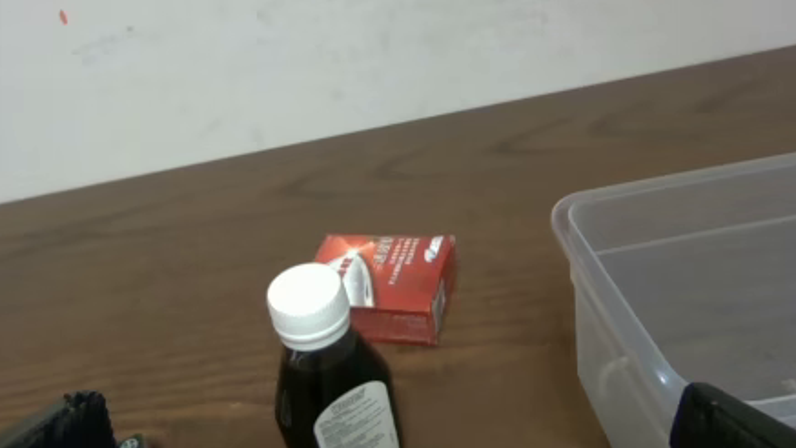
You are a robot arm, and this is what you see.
Sideways direction for the white cap near <306, 292> to reach alignment with the gripper, in image terms: right.
The correct sideways move for the gripper to avoid the red box near <396, 268> is to the left.
Pushing the red box near <396, 268> to the white cap near <306, 292> moves it, in depth from the camera, closer
